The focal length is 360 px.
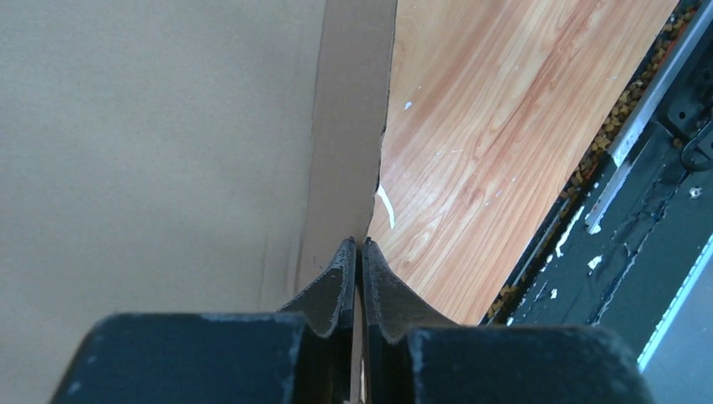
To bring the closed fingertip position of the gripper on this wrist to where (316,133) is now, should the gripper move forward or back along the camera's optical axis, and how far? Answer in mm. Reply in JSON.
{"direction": "forward", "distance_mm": 69}

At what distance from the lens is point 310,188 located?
0.717 feet

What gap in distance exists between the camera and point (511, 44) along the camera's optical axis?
26.9 centimetres

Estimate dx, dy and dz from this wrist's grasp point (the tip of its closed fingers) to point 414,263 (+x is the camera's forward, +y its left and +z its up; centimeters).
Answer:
(11.1, -3.8, -2.4)

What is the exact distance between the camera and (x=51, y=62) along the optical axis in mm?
189

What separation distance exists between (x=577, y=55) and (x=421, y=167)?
156mm

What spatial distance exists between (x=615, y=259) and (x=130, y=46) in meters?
0.369

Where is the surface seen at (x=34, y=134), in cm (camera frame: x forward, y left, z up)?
(18.9, 17.3, 3.7)

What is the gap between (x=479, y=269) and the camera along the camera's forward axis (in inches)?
10.64

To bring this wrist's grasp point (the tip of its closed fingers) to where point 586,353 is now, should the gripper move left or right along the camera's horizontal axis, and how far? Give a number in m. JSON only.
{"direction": "right", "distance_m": 0.021}

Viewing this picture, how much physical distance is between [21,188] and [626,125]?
418 mm

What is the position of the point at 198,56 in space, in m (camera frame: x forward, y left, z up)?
(0.204, 0.093, 0.084)

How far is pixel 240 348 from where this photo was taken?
0.032 m

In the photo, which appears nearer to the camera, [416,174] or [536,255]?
[416,174]

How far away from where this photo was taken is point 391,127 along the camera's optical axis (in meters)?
0.254

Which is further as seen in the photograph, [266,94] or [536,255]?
[536,255]

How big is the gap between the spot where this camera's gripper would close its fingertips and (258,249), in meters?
0.090

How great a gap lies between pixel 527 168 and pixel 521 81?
6.6 cm

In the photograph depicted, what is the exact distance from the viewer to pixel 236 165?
212mm

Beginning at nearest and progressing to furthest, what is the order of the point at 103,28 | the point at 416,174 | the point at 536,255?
the point at 103,28 < the point at 416,174 < the point at 536,255

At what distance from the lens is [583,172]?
0.972ft

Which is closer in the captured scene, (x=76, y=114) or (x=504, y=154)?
(x=76, y=114)

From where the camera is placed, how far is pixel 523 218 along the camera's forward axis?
276 millimetres

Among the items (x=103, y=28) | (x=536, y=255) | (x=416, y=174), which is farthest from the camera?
(x=536, y=255)

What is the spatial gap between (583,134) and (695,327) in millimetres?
196

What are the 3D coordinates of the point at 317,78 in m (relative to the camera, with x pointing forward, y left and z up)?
(0.218, 0.027, 0.076)

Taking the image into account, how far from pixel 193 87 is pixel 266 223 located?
8.7cm
